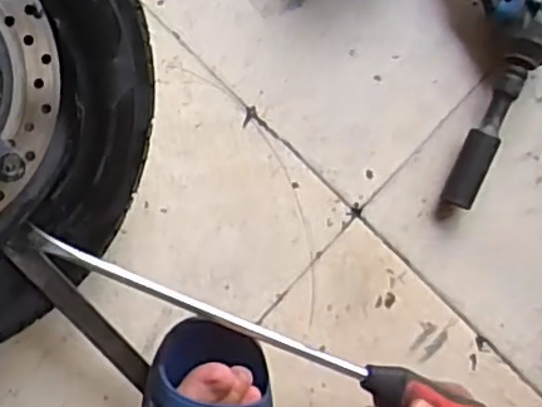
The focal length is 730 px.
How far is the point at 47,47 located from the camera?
1.448 feet

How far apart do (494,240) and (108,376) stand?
0.348 meters

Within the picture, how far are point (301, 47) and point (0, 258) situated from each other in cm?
30.4

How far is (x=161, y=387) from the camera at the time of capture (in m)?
0.538

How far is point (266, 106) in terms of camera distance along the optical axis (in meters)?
0.619

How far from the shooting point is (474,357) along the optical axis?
2.147ft

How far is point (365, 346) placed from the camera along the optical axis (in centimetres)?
63.7

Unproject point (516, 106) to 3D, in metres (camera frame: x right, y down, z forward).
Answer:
(0.213, -0.087, 0.659)

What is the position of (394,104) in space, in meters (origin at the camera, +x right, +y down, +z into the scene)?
(0.107, -0.088, 0.647)

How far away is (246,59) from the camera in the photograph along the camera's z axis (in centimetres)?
61.3

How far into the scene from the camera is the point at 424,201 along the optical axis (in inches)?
25.42

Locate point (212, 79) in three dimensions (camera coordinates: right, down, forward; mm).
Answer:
(-50, -106, 609)

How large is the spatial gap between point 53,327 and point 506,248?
0.391 metres

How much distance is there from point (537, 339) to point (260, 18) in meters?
0.365

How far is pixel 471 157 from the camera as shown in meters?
0.631

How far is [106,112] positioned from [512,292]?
38.7 cm

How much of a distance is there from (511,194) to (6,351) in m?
0.444

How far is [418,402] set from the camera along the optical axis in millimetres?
537
